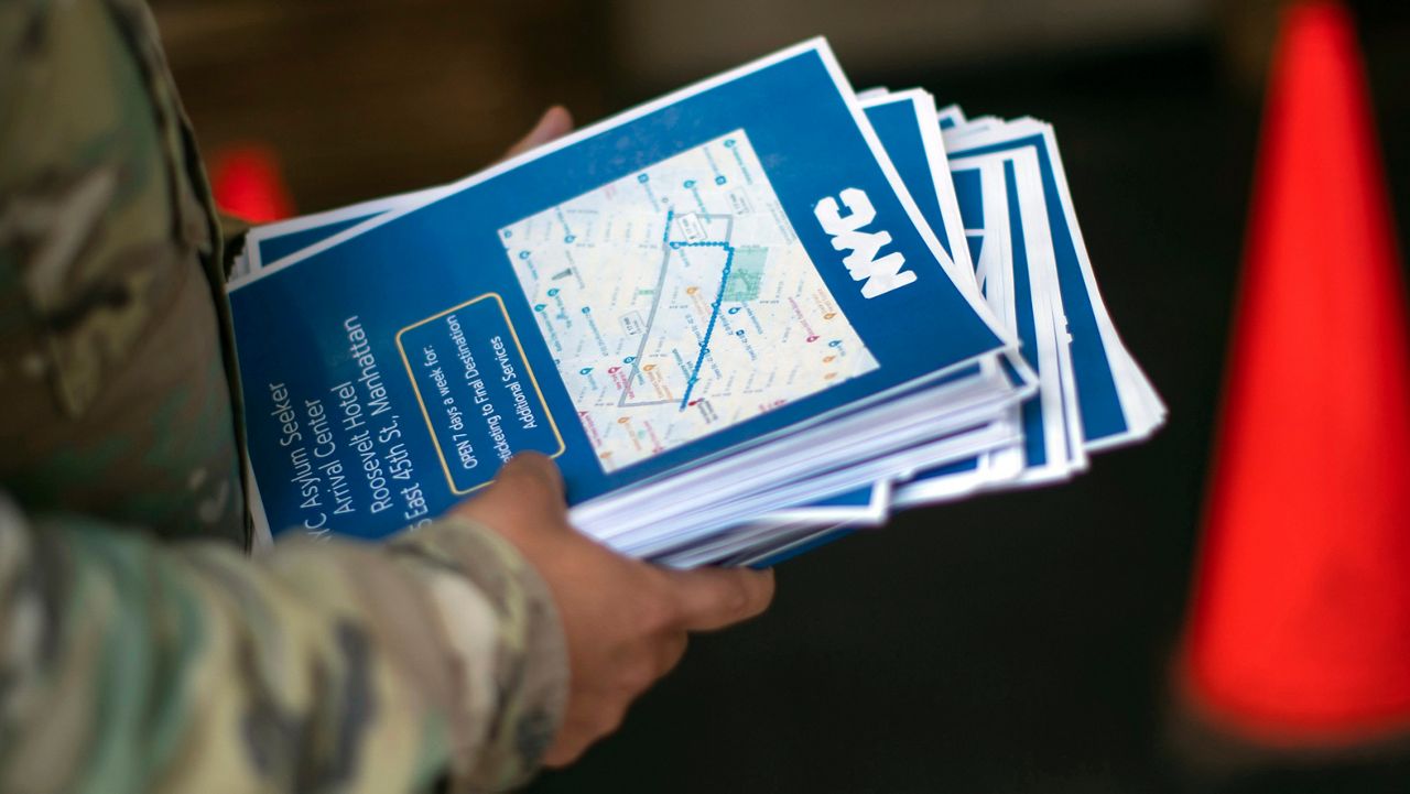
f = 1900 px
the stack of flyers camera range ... 61.1 cm
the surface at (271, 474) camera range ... 61.5 cm
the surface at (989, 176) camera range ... 66.3 cm
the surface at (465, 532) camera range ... 53.7 cm
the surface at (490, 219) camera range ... 65.7 cm
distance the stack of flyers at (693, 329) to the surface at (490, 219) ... 9.3 cm
